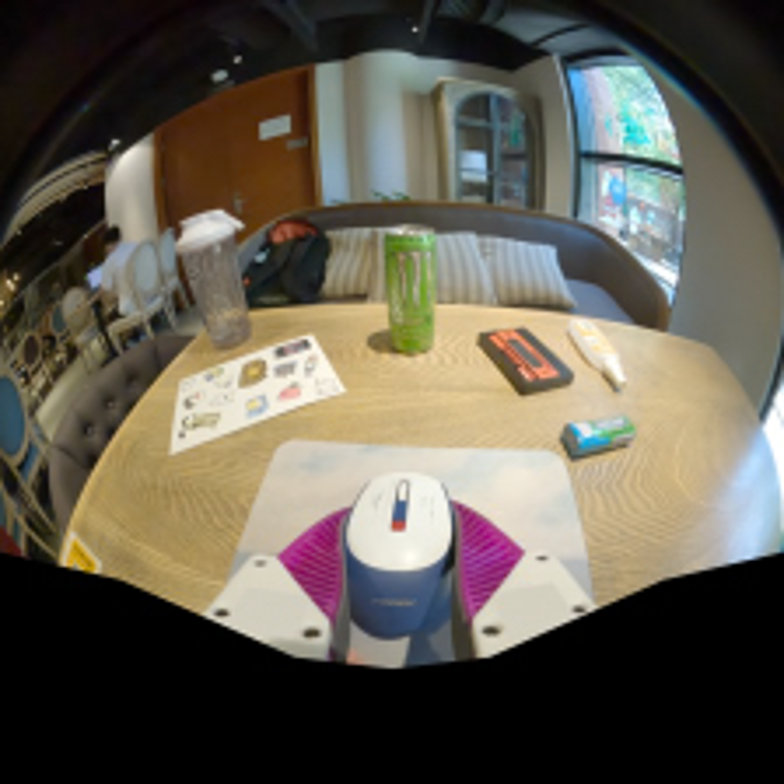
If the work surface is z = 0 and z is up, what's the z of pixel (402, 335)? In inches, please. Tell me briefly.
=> Its height is 1.0 inches.
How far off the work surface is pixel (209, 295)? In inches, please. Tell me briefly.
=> It's 3.7 inches up.
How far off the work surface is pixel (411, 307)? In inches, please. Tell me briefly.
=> Its height is 2.5 inches.
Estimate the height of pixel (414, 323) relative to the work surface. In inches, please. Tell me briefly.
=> Its height is 1.8 inches.
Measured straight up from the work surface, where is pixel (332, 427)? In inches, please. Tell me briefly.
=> Its height is 0.0 inches.
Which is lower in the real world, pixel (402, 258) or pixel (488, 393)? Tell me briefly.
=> Pixel (488, 393) is lower.
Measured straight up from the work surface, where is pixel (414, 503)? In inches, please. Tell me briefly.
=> Its height is 3.7 inches.
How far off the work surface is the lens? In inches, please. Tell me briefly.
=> The camera is at 8.4 inches.
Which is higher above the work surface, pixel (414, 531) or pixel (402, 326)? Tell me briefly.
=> It's pixel (414, 531).
